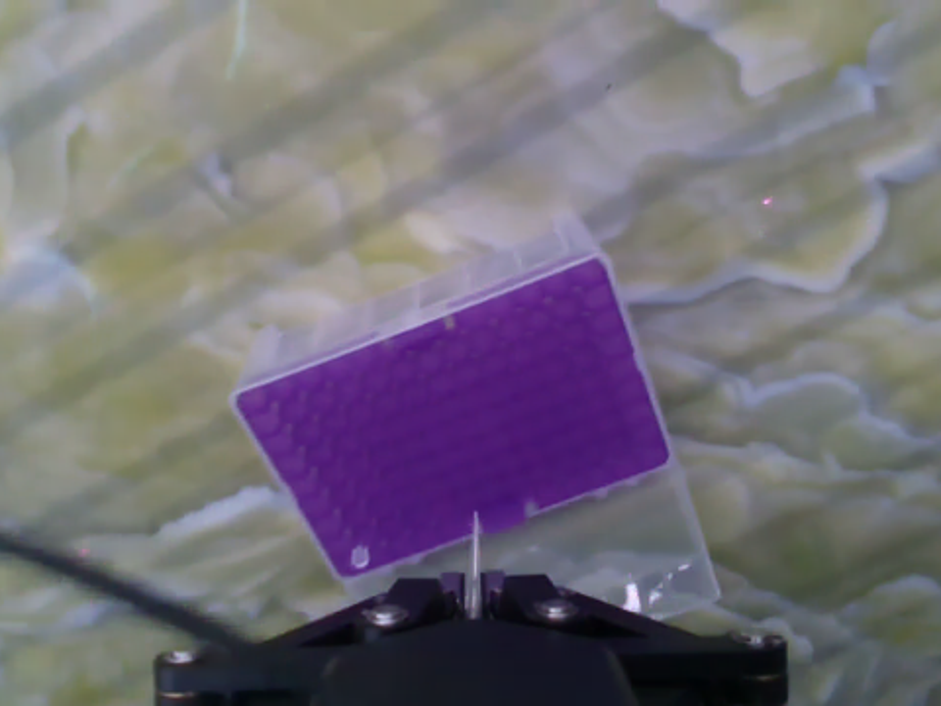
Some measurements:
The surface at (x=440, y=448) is 4.4 centimetres above the tabletop.
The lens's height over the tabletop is 28.0 centimetres.
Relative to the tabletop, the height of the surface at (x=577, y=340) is 4.5 centimetres.
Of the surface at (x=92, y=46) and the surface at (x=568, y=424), the surface at (x=92, y=46) is lower.
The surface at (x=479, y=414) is 4.5 centimetres above the tabletop.
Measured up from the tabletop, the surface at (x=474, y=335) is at 4.4 centimetres.
